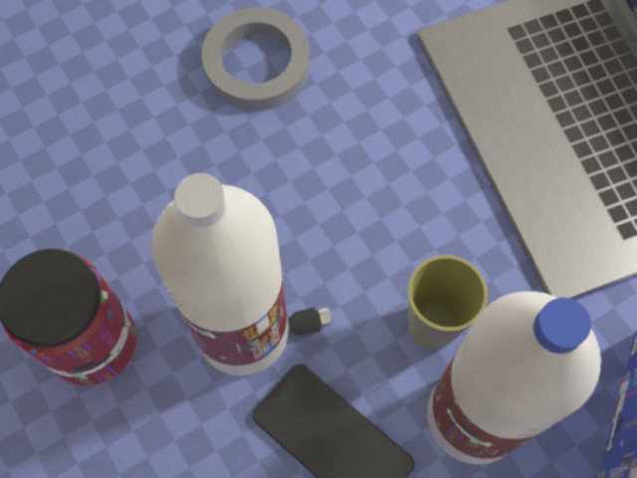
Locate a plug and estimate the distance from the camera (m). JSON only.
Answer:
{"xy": [310, 321], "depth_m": 0.794}

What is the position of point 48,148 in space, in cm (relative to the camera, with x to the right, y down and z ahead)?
(-28.0, -9.3, 88.6)

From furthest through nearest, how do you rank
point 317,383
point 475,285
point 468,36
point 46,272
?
point 468,36, point 317,383, point 475,285, point 46,272

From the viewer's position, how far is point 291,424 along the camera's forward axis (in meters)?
0.774

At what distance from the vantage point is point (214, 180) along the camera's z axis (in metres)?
0.528

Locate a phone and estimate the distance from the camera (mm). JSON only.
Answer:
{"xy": [327, 430], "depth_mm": 772}

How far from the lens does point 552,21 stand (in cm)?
92.6

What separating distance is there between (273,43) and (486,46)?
0.754ft

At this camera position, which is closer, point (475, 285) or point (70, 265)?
point (70, 265)

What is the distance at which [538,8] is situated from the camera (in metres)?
0.933

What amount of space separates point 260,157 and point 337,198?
0.302 feet

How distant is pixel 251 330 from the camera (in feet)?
2.192

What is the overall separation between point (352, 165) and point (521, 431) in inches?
14.51

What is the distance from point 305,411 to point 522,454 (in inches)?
7.86

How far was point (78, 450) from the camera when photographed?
774mm

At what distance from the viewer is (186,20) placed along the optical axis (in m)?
0.943

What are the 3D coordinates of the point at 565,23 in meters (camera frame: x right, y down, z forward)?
(0.268, -0.234, 0.926)

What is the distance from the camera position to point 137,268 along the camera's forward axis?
837mm

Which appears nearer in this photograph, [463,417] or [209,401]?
[463,417]
